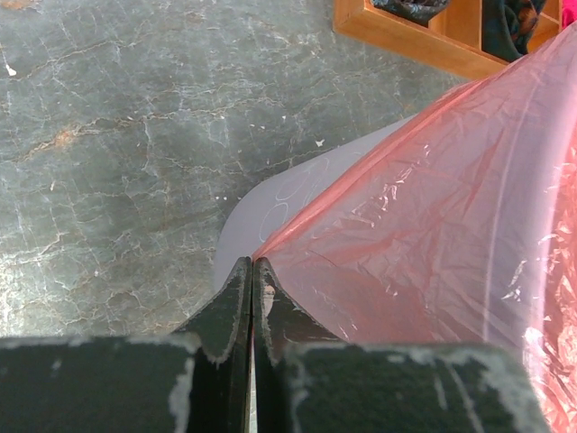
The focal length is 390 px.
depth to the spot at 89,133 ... 11.2 in
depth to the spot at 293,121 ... 15.0 in
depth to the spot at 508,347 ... 3.7 in
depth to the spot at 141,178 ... 12.0 in
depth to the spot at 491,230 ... 4.1 in
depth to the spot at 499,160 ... 4.3 in
